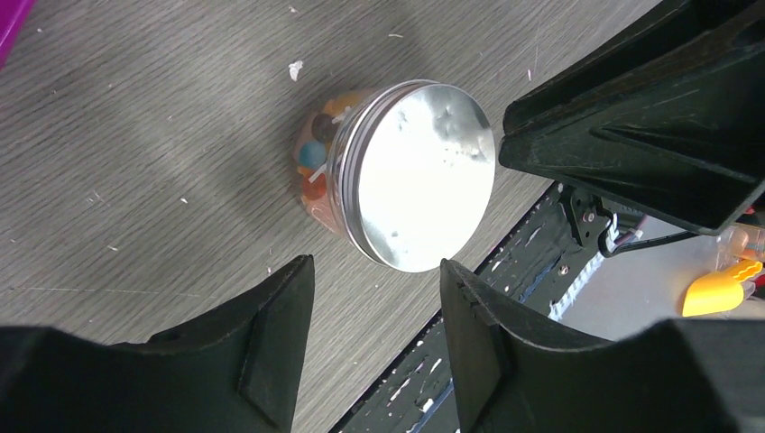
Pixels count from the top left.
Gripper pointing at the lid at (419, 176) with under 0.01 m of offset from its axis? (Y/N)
N
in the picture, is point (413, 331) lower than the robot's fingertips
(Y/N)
Y
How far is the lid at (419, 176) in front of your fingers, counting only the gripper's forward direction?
1.3 in
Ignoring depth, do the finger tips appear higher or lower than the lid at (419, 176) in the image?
lower
